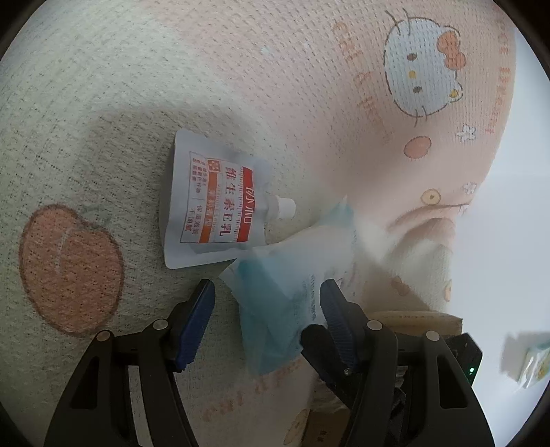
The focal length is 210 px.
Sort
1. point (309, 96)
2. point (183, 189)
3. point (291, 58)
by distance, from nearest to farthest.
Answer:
point (183, 189) < point (291, 58) < point (309, 96)

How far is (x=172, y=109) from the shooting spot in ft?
0.313

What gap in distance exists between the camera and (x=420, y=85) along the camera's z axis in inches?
7.32

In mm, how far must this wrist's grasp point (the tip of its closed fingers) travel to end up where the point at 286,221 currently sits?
69

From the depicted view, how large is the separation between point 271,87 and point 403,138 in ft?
0.841

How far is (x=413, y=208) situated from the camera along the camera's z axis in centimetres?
47.1

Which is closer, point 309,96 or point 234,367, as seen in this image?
point 234,367

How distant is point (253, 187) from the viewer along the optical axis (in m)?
0.135

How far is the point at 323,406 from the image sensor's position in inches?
8.34

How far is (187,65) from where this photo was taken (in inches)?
3.88

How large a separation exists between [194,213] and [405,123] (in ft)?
1.088

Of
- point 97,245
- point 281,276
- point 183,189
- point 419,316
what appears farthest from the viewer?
point 419,316

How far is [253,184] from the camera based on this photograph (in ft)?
0.447

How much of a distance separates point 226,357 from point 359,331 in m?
0.093

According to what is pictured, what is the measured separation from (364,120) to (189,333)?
0.294 m

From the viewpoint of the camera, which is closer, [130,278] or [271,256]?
[130,278]

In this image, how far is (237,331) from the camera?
0.133 m

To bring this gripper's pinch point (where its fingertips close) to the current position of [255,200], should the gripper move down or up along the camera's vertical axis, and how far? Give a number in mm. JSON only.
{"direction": "up", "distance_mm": 53}

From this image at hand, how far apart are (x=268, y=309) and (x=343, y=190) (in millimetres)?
251

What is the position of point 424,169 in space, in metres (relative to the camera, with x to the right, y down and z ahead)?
(0.325, -0.129, 0.356)

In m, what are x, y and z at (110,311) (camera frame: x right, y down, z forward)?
(-0.073, 0.037, 0.070)

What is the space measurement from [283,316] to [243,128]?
13.1 cm

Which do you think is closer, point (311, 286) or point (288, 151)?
point (311, 286)

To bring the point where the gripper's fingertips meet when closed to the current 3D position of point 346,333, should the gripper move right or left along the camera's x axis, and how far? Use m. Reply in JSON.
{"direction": "right", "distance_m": 0.030}

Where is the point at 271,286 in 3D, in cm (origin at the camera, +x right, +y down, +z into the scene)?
(0.0, 3.1, 11.2)

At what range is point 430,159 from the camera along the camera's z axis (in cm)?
33.0

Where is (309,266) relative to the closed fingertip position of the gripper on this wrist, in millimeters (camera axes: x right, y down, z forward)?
(24, -11, 3)
